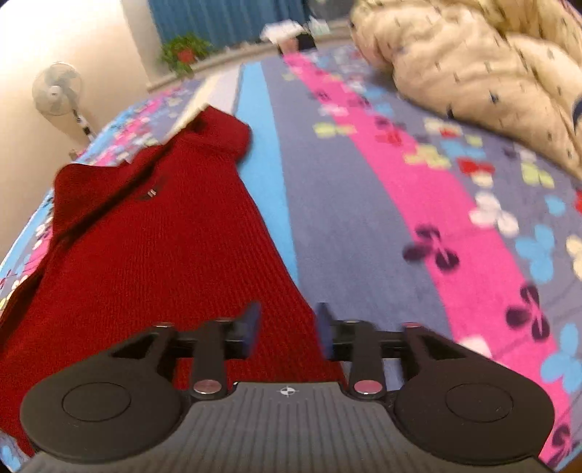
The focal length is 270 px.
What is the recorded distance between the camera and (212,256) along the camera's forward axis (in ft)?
0.941

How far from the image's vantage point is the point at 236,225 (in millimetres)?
310

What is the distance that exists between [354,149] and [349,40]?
1.772 meters

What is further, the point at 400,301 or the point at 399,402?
the point at 400,301

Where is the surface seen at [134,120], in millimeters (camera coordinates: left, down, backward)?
(689, -557, -997)

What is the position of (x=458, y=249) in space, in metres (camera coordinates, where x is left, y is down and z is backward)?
(-0.175, 0.006, -0.241)

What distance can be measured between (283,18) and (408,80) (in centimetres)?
213.4

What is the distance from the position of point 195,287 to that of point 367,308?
16.8cm

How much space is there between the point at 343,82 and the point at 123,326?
820 millimetres

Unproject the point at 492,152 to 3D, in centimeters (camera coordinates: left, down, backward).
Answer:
(-34.7, -15.6, -34.7)

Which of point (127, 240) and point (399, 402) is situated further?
point (127, 240)

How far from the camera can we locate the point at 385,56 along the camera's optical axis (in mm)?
528

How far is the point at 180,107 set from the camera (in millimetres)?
893

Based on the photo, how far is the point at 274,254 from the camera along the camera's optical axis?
27.3cm

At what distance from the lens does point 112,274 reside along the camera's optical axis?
0.998ft

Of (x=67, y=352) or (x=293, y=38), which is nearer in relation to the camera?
(x=67, y=352)

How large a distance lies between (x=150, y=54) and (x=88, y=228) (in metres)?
2.110

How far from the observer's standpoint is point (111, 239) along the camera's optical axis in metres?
0.357

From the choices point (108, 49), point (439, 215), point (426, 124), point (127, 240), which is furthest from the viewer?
point (108, 49)

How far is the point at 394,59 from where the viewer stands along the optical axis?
49.2 centimetres

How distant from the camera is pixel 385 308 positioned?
0.218 metres

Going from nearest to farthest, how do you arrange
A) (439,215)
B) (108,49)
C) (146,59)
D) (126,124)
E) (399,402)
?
(399,402), (439,215), (126,124), (108,49), (146,59)

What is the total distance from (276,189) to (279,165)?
6.6cm
